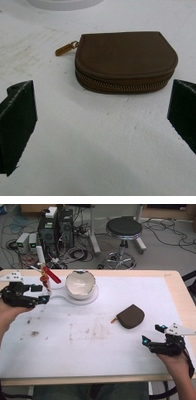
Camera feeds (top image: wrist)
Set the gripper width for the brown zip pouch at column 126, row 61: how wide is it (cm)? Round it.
10

